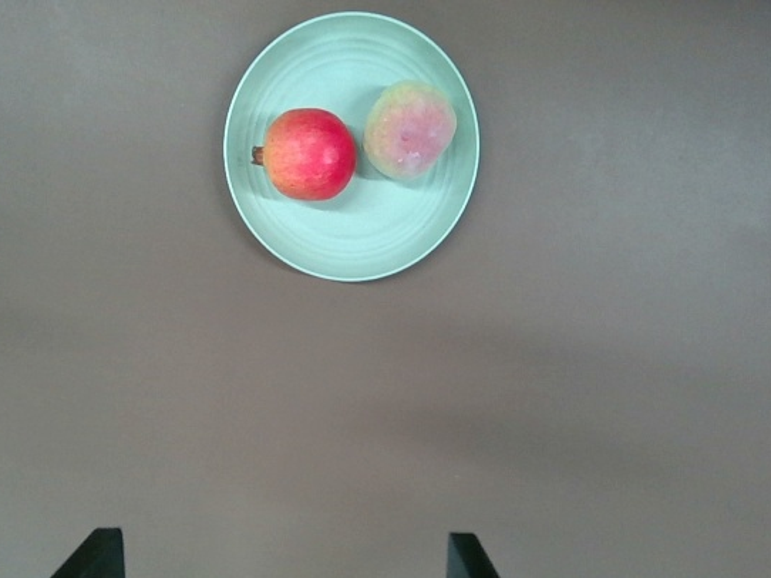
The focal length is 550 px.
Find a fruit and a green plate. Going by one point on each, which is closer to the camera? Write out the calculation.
Fruit: pixel (309, 157), depth ≈ 43.0 cm
Green plate: pixel (333, 63), depth ≈ 48.1 cm
Comparison: 43.0 < 48.1
Closer: fruit
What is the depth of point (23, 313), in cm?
55.3
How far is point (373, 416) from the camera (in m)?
0.584
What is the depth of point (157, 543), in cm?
63.2
